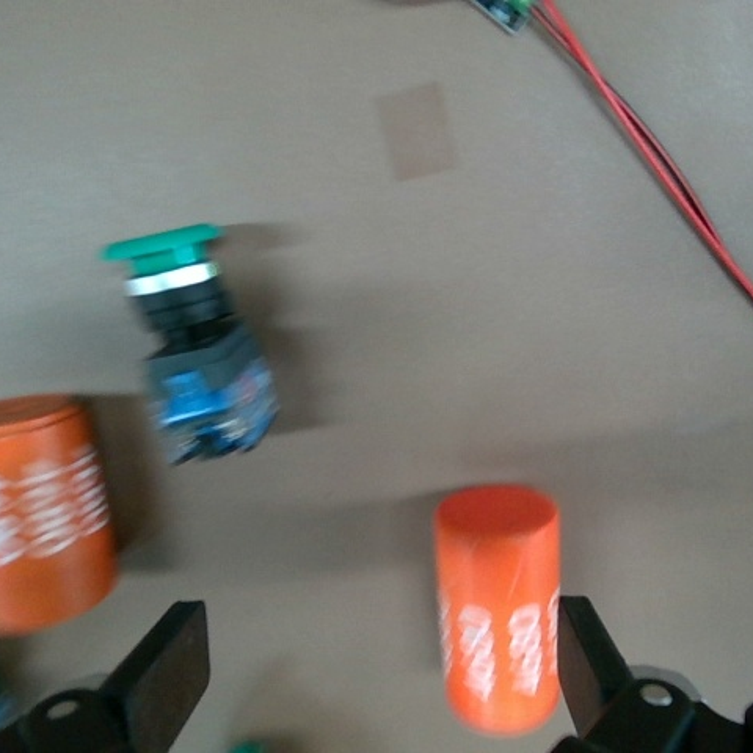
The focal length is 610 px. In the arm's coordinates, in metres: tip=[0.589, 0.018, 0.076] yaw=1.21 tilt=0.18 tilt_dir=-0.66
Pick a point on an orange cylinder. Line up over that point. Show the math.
Orange cylinder: at (19, 458)
Going straight down, the gripper lands at: (409, 482)
Gap right in the picture ≈ -0.135 m
Gap up in the picture ≈ 0.024 m
Picture right, in the arm's axes = (cos(yaw), sin(yaw)) = (cos(1.21), sin(1.21)) = (0.353, 0.936)
Picture up, in the arm's axes = (-sin(yaw), cos(yaw)) = (-0.936, 0.353)
Move = gap right * picture right + gap up * picture up = -0.135 * (0.353, 0.936) + 0.024 * (-0.936, 0.353) = (-0.070, -0.118) m
Target = tip + move = (0.589, 0.018) + (-0.070, -0.118) = (0.519, -0.100) m
Distance to move = sqrt((-0.070)^2 + (-0.118)^2) = 0.137 m
Lined up before the move (within 0.02 m)? 0.137 >= 0.02, so no
